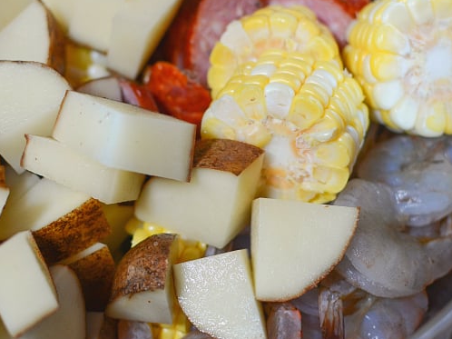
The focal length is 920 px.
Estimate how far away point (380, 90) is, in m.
0.298
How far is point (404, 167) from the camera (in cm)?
30.0
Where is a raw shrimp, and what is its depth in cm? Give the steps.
Location: (394, 245)
Endpoints: (335, 204), (442, 275)
Size in pixels = sqrt((442 - 335)^2 + (275 - 204)^2) = 128 px
Real size: about 3.8 cm
Distance from the camera = focal length * real size / size in pixels = 920 * 3.8 / 128 = 27.3 cm
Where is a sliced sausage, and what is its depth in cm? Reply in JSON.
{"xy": [205, 24], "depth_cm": 32.5}
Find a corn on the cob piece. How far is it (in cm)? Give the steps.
Location: (294, 122)
Endpoints: (236, 74), (350, 169)
Size in pixels = sqrt((350 - 236)^2 + (169 - 74)^2) = 148 px
Real size: about 4.6 cm
Distance from the camera = focal length * real size / size in pixels = 920 * 4.6 / 148 = 28.6 cm
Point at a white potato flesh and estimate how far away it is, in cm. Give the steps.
Location: (126, 136)
Endpoints: (59, 114), (191, 156)
Size in pixels = sqrt((191 - 59)^2 + (156 - 114)^2) = 139 px
Real size: about 4.0 cm
Distance from the camera = focal length * real size / size in pixels = 920 * 4.0 / 139 = 26.5 cm
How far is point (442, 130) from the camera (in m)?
0.296
